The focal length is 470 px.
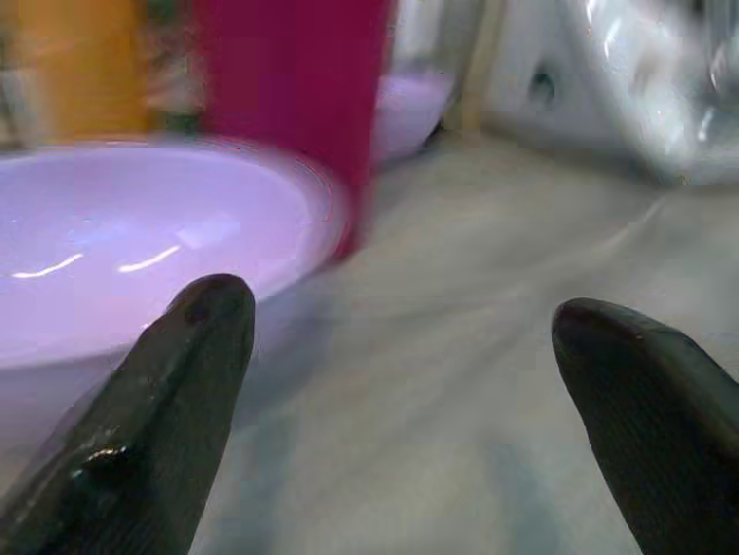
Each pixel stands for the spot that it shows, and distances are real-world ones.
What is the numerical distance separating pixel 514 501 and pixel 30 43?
0.918 ft

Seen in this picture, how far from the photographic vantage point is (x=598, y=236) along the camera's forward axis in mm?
325

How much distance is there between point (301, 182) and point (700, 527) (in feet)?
0.54

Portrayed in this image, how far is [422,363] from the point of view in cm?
19.9

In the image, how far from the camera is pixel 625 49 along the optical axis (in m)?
0.38

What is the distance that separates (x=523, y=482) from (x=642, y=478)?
0.09 m

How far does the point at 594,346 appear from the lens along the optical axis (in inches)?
3.36

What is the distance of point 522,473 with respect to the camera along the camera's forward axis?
0.16m

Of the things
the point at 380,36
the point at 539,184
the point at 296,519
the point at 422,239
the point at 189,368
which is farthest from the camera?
the point at 539,184

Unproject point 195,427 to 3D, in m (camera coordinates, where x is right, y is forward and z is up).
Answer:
(-0.027, 0.070, -0.023)

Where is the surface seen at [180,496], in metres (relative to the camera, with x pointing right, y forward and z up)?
(-0.028, 0.066, -0.032)

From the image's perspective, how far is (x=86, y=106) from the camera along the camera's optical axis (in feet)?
0.73

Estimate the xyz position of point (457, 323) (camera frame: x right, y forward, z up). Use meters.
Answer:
(0.041, 0.224, -0.023)

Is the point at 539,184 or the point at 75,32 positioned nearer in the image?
the point at 75,32

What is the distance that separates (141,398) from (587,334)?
7.6 centimetres

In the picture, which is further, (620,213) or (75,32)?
(620,213)

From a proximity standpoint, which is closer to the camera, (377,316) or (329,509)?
(329,509)

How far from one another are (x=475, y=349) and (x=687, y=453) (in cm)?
14.8

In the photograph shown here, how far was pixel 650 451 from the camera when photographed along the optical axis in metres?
0.07

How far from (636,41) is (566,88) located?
0.256ft

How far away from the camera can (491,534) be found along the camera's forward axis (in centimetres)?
13.8

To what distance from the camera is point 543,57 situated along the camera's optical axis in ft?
1.57

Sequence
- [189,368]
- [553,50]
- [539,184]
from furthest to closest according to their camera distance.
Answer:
[553,50] > [539,184] > [189,368]
